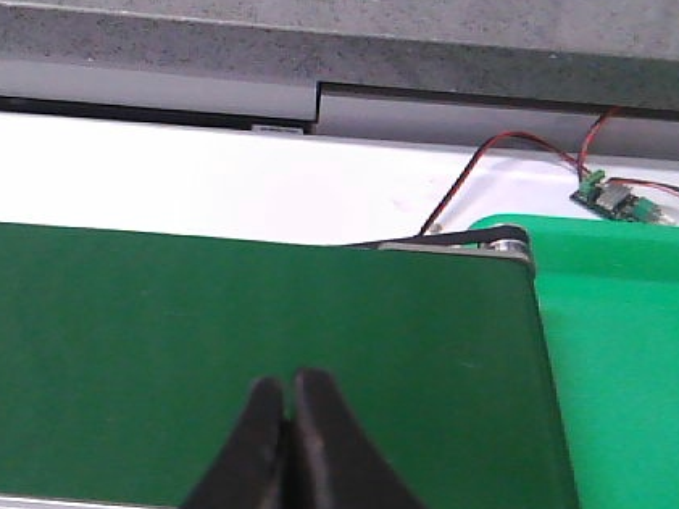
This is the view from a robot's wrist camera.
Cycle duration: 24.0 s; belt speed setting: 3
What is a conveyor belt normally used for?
It is used to carry items from one place to another.
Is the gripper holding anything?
No, the gripper doesn't appear to be holding anything.
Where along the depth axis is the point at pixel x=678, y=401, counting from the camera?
44.0 cm.
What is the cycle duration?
The cycle duration is 24.0 s.
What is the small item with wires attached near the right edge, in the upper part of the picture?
A small green circuit board
